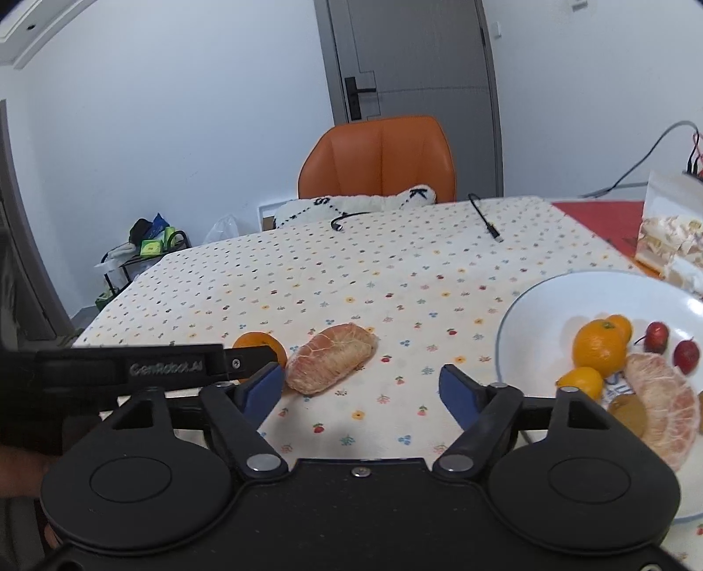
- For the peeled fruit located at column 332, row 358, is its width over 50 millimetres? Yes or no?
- no
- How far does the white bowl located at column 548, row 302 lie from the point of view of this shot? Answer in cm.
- Depth: 20.6 centimetres.
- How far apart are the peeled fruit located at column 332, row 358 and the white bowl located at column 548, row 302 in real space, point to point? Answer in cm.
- Estimated: 15.7 centimetres.
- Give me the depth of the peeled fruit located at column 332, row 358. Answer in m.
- I'd say 0.216 metres.
